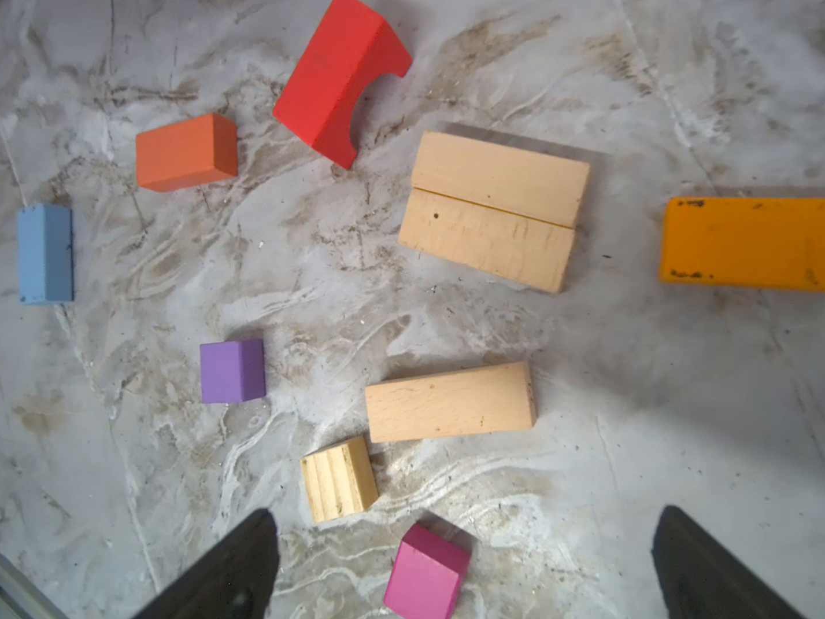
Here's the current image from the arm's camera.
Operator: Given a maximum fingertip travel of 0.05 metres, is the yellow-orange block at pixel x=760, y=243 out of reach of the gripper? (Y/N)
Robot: Y
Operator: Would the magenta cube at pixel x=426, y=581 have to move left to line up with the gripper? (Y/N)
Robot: N
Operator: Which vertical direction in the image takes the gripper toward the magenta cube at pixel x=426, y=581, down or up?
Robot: down
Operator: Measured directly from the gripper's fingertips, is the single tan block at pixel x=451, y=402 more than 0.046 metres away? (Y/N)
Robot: Y
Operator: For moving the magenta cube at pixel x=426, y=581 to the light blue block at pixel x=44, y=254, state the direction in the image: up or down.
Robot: up
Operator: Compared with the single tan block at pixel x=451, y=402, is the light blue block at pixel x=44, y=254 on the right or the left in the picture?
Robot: left
